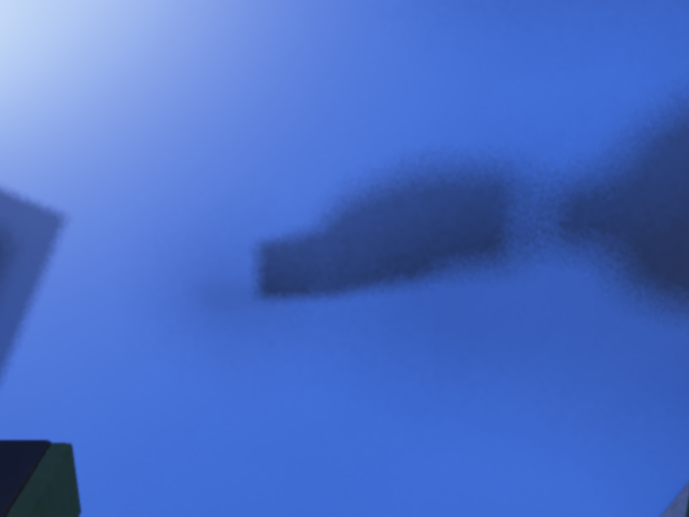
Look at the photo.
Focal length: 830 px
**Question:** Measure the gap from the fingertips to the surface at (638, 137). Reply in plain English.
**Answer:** 6.5 cm in a straight line.

